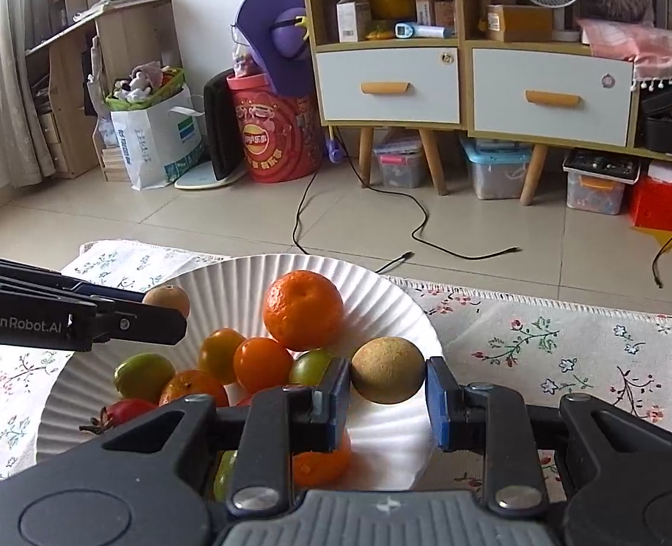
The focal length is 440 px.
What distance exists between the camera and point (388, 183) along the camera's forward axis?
3.854 feet

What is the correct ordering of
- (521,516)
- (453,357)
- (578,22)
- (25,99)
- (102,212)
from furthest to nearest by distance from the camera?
1. (25,99)
2. (102,212)
3. (578,22)
4. (453,357)
5. (521,516)

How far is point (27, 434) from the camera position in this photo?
23.0cm

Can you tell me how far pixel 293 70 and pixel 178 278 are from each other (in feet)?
3.332

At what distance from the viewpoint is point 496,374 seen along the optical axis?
0.729 feet

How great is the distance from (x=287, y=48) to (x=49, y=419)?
3.671 ft

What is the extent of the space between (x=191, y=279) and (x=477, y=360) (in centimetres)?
18.0

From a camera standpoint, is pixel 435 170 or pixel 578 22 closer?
pixel 578 22

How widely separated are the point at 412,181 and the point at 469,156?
0.177m

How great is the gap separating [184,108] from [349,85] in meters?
0.639

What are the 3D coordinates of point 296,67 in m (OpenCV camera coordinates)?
(-0.119, -0.559, 1.121)

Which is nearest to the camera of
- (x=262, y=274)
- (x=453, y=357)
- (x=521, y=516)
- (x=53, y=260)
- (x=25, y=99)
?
(x=521, y=516)

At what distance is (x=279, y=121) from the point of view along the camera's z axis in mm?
1227

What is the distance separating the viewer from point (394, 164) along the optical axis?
113.1 cm

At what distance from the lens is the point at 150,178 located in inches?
58.72

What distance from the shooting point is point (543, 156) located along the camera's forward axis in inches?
36.27

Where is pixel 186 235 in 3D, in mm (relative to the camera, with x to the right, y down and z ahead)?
(-407, -99, 1155)

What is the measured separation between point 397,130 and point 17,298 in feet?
3.578

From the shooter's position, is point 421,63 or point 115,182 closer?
point 421,63

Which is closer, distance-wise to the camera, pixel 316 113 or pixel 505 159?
pixel 505 159

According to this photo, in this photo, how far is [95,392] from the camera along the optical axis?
213mm

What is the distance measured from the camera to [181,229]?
119.4 centimetres

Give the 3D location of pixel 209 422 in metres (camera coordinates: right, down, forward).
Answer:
(-0.027, 0.031, 0.088)
